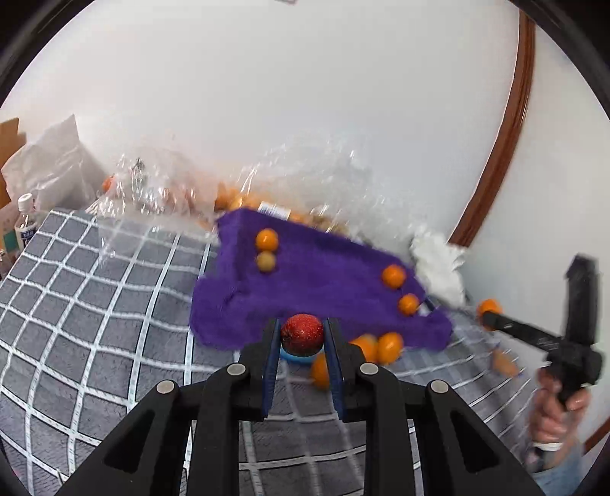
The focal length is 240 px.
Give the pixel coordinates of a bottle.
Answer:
(25, 221)

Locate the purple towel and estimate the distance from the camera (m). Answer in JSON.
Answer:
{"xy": [324, 282], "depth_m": 0.334}

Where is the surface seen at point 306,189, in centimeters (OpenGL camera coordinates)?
(1.1, 15.6, -46.5)

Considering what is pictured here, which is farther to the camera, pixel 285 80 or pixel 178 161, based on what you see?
pixel 285 80

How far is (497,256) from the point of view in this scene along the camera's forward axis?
0.552 m

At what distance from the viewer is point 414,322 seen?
1.093ft

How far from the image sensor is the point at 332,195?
1.610 feet

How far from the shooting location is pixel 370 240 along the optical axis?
480mm

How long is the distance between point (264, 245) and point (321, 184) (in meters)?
0.230

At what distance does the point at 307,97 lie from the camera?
1.305ft

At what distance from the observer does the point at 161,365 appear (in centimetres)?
14.6

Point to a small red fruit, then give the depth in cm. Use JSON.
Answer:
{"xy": [301, 331], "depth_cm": 11.0}

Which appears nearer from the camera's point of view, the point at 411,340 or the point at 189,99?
the point at 411,340

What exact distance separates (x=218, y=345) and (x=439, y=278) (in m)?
0.449

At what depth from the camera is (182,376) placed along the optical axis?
14.8 centimetres

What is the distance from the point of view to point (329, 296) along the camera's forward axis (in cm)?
31.0

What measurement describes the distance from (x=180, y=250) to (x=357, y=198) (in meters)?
0.387

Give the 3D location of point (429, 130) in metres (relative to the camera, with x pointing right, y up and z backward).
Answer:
(0.343, 0.358, -0.480)

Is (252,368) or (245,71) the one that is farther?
(245,71)

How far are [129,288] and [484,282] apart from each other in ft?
2.835
